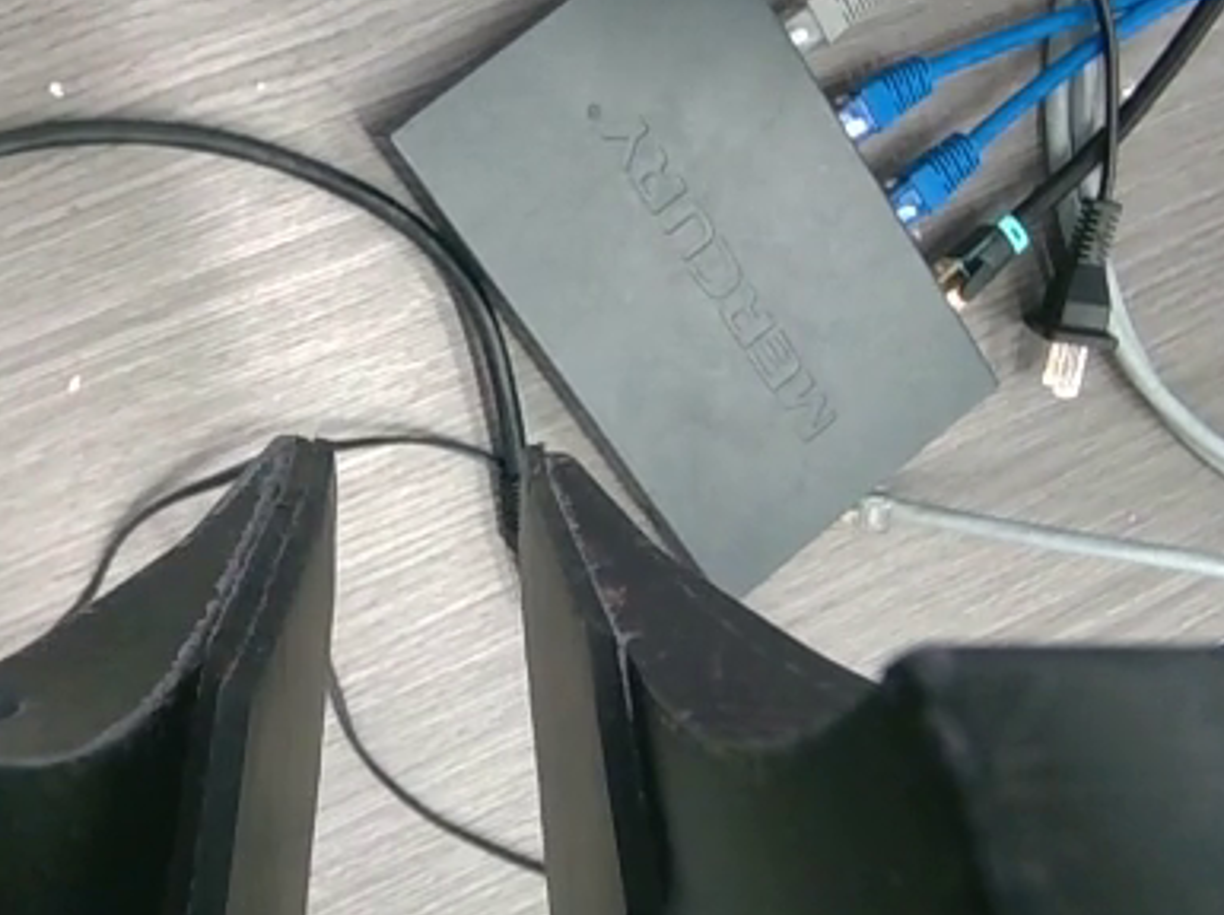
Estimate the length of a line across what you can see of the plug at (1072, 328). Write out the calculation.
Physical span ≈ 5.1 cm
Opposite edges: (1069, 399), (1078, 221)
Span in the image = √((1078 − 1069)² + (399 − 221)²) = 178 px
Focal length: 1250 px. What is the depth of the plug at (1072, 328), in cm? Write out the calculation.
Distance from the camera = focal length × physical span / span in the image = 1250 × 5.1 / 178 = 35.8 cm
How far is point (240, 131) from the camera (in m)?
0.314
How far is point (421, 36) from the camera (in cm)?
32.1
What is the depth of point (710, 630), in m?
0.088
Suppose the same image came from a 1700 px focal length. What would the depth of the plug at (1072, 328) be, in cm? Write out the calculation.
Distance from the camera = focal length × physical span / span in the image = 1700 × 5.1 / 178 = 48.7 cm
